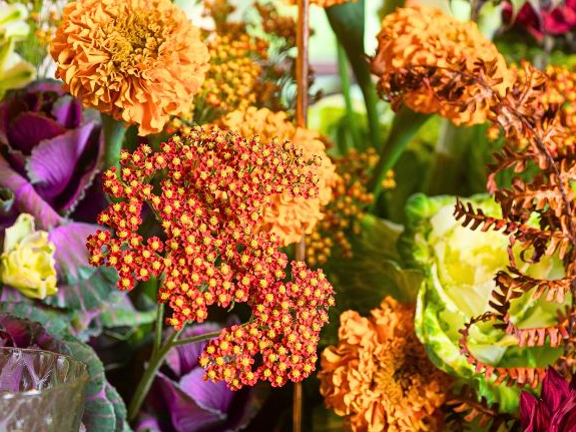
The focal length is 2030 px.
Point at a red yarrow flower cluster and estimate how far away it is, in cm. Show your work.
Location: (218, 247)
Opposite edges: (146, 145), (303, 379)
Apparent size = √((303 - 146)² + (379 - 145)²) = 282 px
Actual size ≈ 11.4 cm
Distance = focal length · actual size / apparent size = 2030 · 11.4 / 282 = 82.1 cm
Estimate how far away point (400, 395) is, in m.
0.934
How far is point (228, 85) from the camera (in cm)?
98.3
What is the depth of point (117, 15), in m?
0.855
